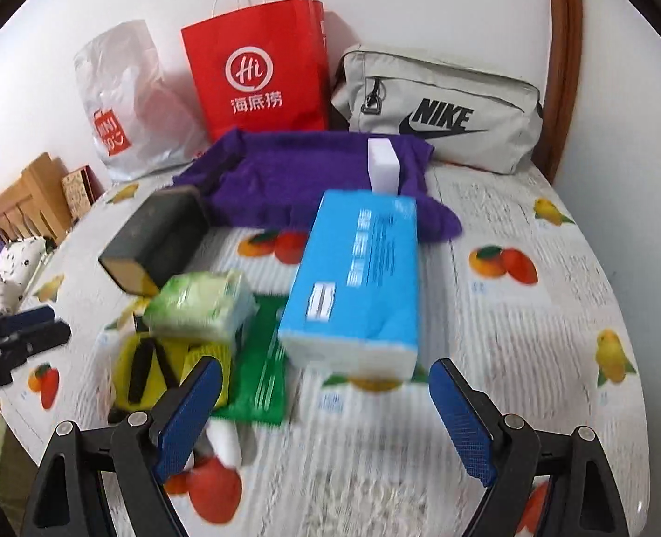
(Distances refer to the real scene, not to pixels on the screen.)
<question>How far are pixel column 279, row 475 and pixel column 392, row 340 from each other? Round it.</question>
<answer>0.12 metres</answer>
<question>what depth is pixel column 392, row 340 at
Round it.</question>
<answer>0.16 metres</answer>
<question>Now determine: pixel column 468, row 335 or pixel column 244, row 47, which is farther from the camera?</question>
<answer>pixel column 244, row 47</answer>
